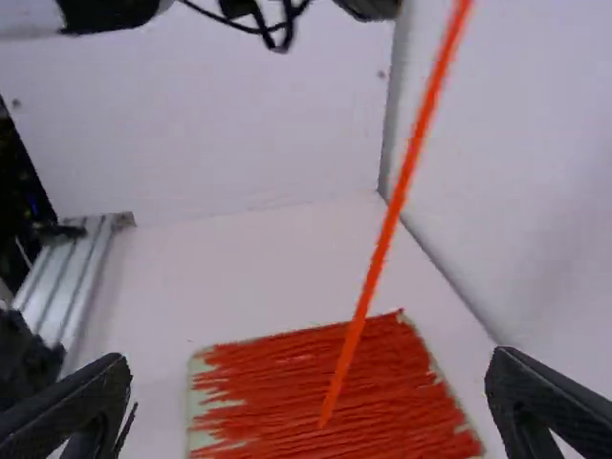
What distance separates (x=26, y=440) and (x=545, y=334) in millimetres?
638

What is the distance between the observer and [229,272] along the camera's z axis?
75.6cm

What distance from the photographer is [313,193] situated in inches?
37.89

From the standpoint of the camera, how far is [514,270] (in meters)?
0.592

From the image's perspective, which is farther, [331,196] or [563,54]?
[331,196]

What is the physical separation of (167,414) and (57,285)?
34.0 centimetres

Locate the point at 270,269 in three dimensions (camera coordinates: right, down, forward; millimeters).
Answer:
(-75, 72, 764)

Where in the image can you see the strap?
[394, 211]

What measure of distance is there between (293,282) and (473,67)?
0.491 m

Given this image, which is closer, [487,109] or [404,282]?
[487,109]

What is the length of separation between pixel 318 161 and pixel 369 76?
22.3 cm

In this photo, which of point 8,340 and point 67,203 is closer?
point 8,340

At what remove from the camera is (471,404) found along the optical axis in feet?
1.745

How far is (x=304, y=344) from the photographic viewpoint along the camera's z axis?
605mm

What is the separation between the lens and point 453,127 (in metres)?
0.689

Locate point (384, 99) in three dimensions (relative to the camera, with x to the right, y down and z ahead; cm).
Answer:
(18.2, -31.4, 87.5)

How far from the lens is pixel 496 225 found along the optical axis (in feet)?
2.020

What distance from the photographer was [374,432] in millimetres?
490
